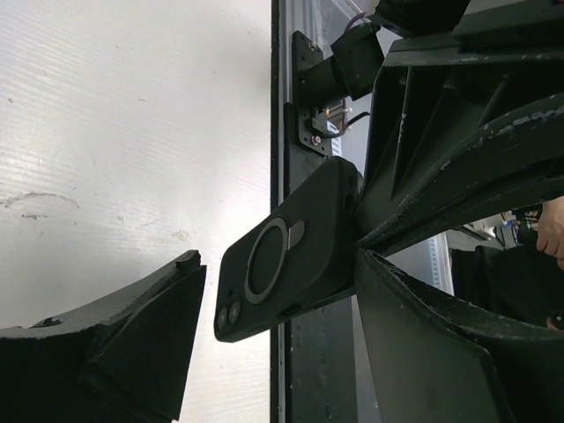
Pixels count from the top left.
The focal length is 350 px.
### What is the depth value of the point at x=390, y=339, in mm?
Approximately 102 mm.

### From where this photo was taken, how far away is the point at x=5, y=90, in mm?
Approximately 245 mm.

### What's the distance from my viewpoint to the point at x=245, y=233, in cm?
Approximately 38.0 cm.

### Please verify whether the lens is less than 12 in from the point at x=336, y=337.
Nope.

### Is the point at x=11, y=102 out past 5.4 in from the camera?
Yep.

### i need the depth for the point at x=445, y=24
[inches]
Approximately 4.6 in.

